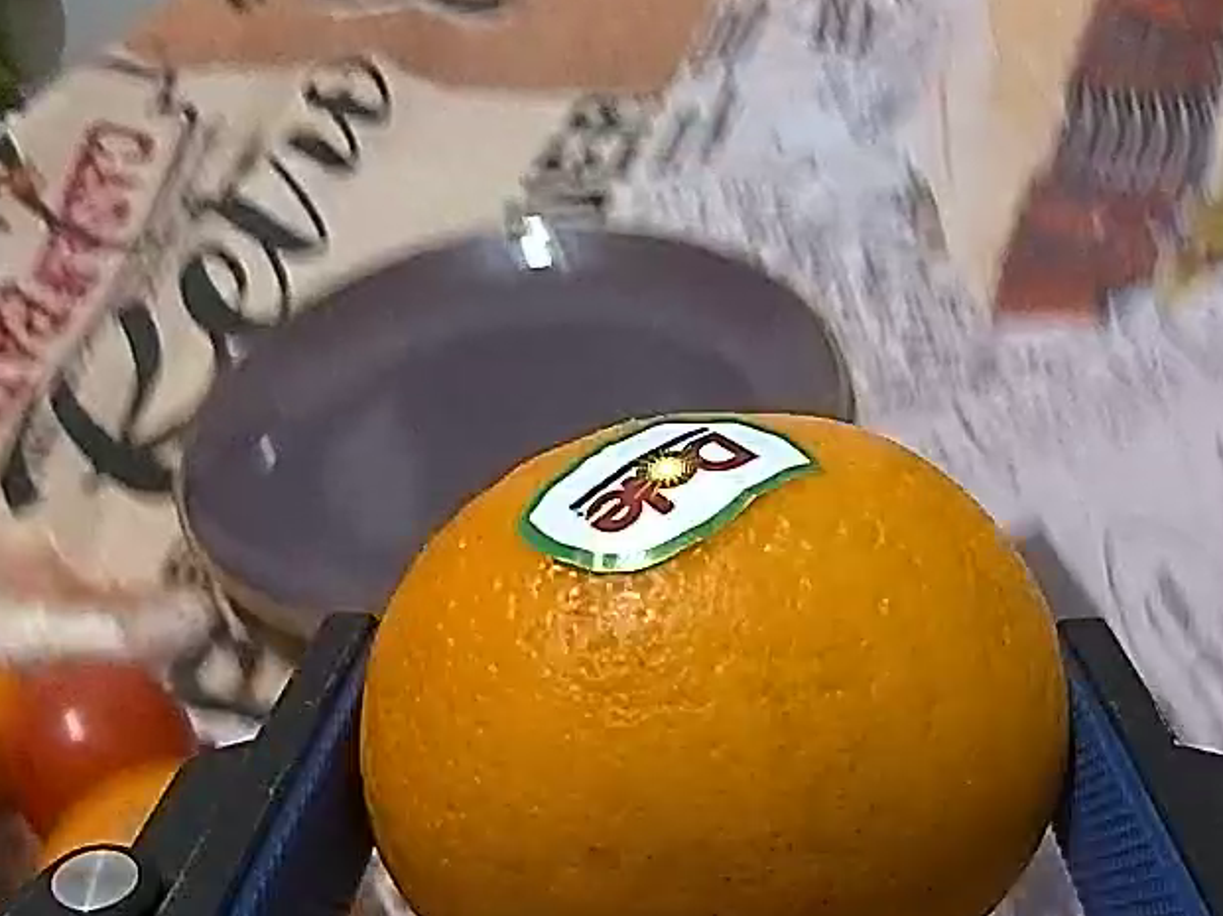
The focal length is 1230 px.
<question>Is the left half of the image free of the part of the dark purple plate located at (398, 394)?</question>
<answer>no</answer>
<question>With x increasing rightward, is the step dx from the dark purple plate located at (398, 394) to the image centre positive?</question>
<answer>yes</answer>
